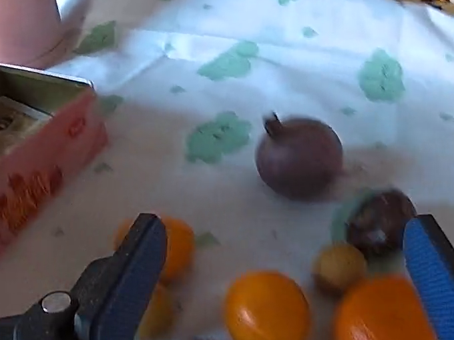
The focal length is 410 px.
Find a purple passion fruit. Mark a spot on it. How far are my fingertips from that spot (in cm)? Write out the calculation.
Where the fingertips would meet: at (286, 225), depth ≈ 12.9 cm
Purple passion fruit: at (299, 157), depth ≈ 22.5 cm
Ahead = object depth − fingertip depth = 22.5 − 12.9 = 9.6 cm
Right of the fingertips ≈ 0.8 cm
Down from the fingertips ≈ -1.2 cm
Straight-line distance = √(ahead² + right² + down²) = √(9.6² + 0.8² + (-1.2)²) = 9.7 cm
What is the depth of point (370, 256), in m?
0.19
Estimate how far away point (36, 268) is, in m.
0.19
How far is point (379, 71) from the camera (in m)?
0.39
